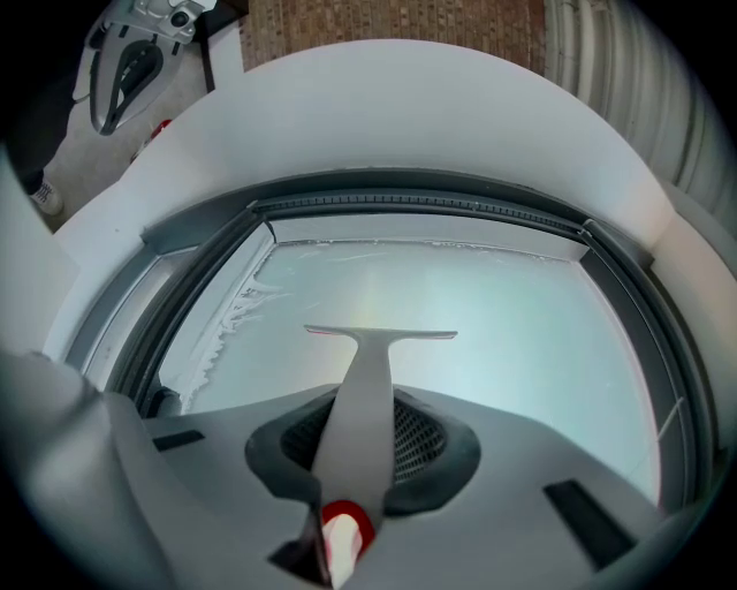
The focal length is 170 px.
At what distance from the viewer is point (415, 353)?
0.583 ft

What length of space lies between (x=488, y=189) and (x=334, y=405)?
1.301ft

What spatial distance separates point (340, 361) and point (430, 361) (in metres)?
0.095

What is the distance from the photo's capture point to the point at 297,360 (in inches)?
6.99

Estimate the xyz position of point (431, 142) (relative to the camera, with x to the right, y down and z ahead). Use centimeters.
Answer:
(11.5, -28.6, 25.0)

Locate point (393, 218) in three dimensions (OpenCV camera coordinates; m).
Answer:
(0.042, -0.136, 0.287)

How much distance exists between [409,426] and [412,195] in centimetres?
30.5

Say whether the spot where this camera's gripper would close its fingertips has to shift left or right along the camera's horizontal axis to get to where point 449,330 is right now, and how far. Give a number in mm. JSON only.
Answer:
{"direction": "right", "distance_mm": 103}

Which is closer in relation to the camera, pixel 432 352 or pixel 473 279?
pixel 432 352

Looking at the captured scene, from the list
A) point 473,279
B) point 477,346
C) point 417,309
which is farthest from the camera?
point 473,279

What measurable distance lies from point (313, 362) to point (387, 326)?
3.64 inches

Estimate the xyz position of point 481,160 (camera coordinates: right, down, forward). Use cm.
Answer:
(22.3, -26.7, 25.4)

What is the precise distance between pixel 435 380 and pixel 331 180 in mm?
356

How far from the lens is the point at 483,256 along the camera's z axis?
28.4cm

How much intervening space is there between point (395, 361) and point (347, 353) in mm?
52

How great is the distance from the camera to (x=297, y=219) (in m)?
0.301

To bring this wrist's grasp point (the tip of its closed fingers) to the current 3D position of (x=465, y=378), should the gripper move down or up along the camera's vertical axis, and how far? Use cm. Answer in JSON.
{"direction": "down", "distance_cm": 3.1}

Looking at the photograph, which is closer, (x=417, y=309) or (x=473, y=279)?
(x=417, y=309)

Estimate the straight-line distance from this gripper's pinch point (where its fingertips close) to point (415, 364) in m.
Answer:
0.085

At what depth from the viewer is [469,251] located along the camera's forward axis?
0.964ft

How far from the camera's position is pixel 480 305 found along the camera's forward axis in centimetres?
21.3

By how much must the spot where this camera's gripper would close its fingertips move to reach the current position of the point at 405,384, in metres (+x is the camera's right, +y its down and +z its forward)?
(0.043, 0.033, 0.050)

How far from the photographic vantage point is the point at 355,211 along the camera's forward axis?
28.9cm

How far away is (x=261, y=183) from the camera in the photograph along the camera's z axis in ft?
1.015

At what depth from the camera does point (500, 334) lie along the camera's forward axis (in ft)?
0.598

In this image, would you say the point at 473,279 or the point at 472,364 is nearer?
the point at 472,364

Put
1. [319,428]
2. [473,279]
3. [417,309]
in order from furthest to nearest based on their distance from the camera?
[473,279], [417,309], [319,428]
